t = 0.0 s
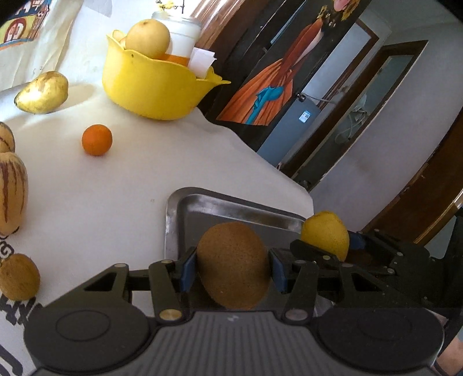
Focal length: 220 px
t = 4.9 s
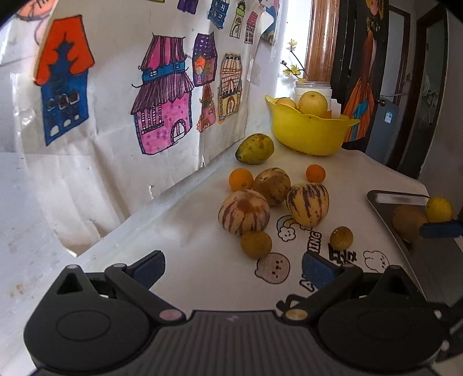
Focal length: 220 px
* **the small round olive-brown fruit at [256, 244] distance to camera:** 7.5 in
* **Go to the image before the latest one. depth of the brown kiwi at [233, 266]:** 4.9 in
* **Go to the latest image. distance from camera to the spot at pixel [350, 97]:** 30.0 in
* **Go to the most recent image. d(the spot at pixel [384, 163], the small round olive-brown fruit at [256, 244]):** 99.4 in
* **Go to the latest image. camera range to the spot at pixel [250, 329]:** 2.0 in
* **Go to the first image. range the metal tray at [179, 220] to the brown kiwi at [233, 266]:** 3.2 in
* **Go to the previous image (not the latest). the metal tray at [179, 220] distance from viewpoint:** 7.3 in
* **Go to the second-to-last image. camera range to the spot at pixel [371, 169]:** 41.3 in
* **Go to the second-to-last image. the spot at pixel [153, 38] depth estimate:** 6.9 in
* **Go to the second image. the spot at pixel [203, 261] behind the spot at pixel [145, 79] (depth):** 1.7 in
